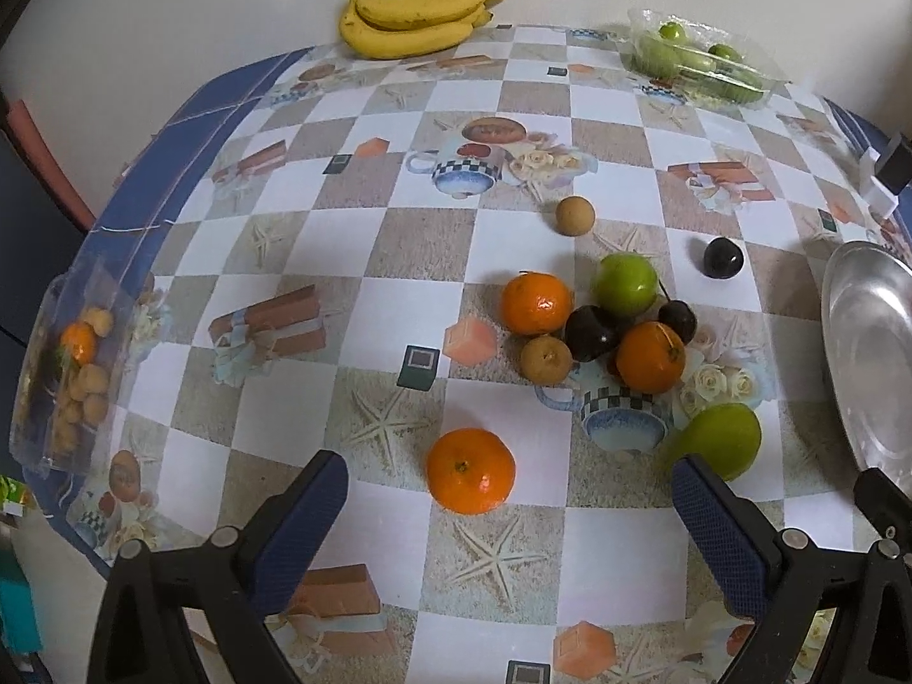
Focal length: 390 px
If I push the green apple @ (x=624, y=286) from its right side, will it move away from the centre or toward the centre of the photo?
toward the centre
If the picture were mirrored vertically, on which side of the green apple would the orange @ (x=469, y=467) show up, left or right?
left
